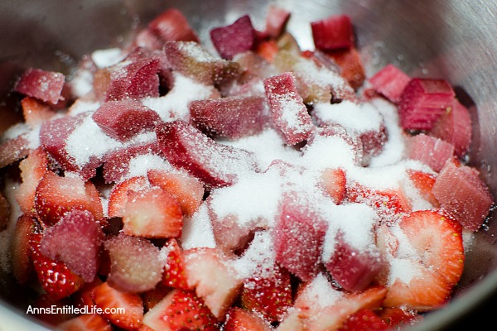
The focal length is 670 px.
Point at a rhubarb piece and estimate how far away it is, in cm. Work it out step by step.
Location: (203, 154)
Opposite edges: (156, 132), (253, 171)
Span in pixels = sqrt((253 - 156)**2 + (171 - 132)**2) = 105 px
Real span ~ 3.2 cm
Distance from the camera = focal length * real span / span in pixels = 670 * 3.2 / 105 = 20.4 cm
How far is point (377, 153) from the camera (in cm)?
23.5
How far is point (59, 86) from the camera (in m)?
0.239
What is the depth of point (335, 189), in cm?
20.5
